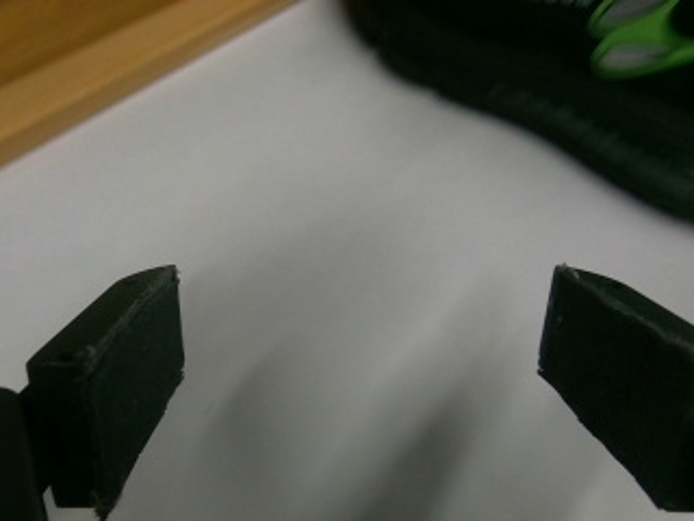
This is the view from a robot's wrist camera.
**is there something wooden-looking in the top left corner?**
yes, there's a light brown wooden-looking edge there.

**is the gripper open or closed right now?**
open

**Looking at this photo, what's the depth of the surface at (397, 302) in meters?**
0.139 m

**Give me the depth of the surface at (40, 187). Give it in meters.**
0.142 m

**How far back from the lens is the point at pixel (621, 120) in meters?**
0.155 m

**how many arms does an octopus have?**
eight

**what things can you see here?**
gripper fingers, white surface, wooden edge, dark object, green-and-grey item

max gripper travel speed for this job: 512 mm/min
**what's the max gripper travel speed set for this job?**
512 mm/min

